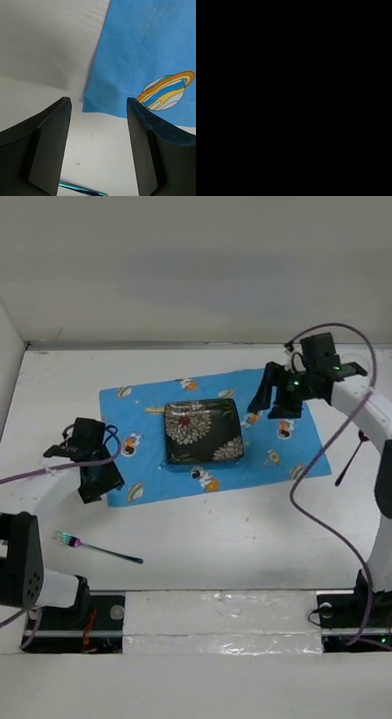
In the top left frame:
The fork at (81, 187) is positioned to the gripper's left.
